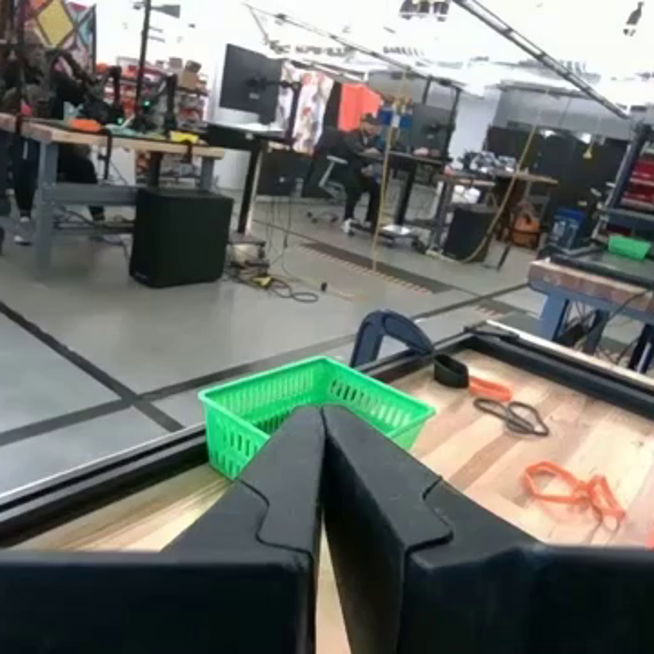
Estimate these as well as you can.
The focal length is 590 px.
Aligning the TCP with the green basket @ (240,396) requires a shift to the left.
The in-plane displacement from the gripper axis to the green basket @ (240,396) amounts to 3.3 centimetres left and 13.8 centimetres down.
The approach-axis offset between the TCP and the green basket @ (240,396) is 29.6 centimetres.
